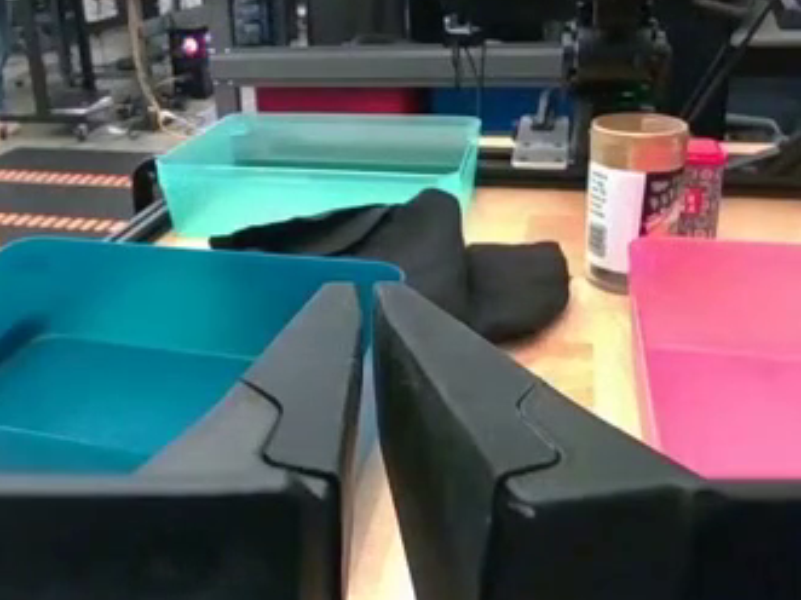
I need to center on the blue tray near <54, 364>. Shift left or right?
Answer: left
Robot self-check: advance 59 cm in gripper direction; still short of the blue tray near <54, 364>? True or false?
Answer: false
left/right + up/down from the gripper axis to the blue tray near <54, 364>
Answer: 15.7 cm to the left, 21.1 cm down
